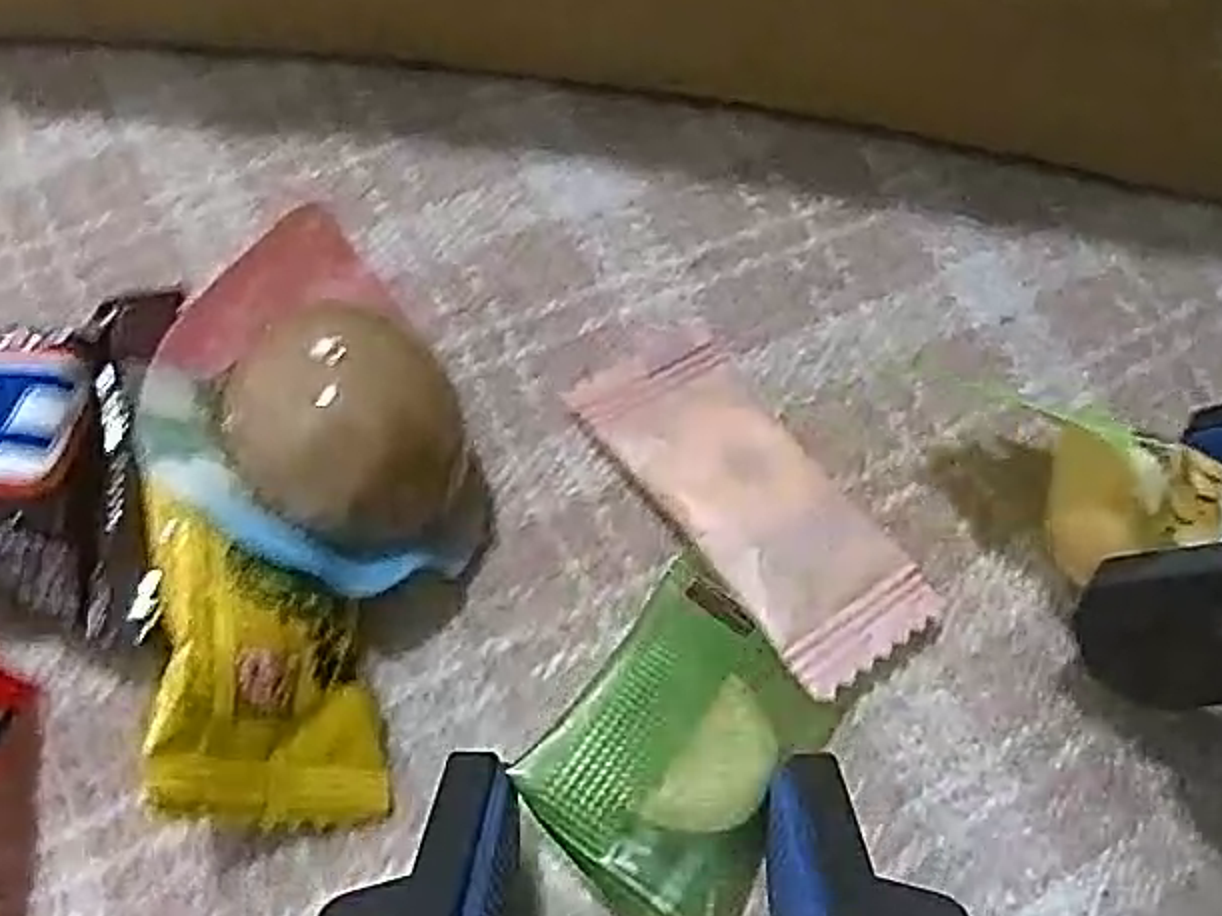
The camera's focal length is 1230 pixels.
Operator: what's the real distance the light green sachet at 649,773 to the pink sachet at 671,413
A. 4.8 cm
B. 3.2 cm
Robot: A.
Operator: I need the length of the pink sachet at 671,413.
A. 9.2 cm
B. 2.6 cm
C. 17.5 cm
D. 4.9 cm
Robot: D.
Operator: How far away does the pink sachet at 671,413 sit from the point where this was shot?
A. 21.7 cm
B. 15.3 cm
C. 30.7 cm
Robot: B.
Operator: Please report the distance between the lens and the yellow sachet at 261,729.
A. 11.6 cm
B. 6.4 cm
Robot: A.
